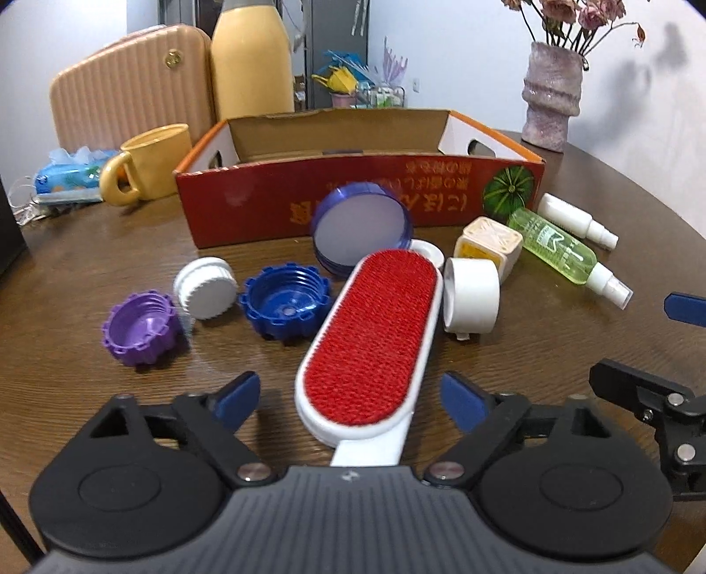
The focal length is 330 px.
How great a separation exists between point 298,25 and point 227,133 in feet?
14.17

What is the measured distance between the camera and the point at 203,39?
15.07 inches

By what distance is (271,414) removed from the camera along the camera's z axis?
15.6 cm

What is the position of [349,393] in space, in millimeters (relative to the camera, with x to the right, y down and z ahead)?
(-1, 41, 134)

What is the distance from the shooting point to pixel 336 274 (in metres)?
0.23

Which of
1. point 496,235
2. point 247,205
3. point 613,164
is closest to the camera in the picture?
point 496,235

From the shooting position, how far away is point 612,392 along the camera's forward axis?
0.11 metres

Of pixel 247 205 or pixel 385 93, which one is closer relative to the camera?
pixel 247 205

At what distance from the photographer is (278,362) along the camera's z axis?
0.592 feet

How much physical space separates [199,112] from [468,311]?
510 mm

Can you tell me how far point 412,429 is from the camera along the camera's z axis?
149mm

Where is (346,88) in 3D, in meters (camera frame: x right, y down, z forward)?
(-0.044, -1.601, 2.207)

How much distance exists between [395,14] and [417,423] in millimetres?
2520

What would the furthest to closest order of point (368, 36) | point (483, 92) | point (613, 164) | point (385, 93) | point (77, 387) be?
point (368, 36) > point (385, 93) > point (483, 92) > point (613, 164) > point (77, 387)

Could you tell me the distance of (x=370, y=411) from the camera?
12.7cm

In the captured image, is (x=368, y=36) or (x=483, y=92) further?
(x=368, y=36)

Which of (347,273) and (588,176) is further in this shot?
(588,176)

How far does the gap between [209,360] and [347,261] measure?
0.12m

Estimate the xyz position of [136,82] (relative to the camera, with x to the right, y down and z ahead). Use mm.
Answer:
(-345, -339, 361)

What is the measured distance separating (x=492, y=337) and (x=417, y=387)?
8.0 cm

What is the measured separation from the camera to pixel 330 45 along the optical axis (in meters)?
2.31

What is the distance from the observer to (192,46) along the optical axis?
14.15 inches

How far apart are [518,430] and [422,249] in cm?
18.2
